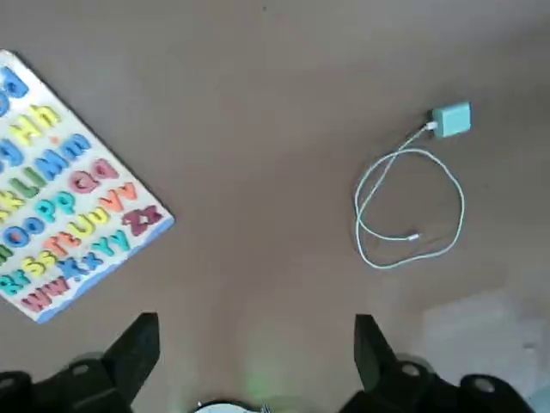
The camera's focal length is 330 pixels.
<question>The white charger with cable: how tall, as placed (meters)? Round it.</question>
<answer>0.03</answer>
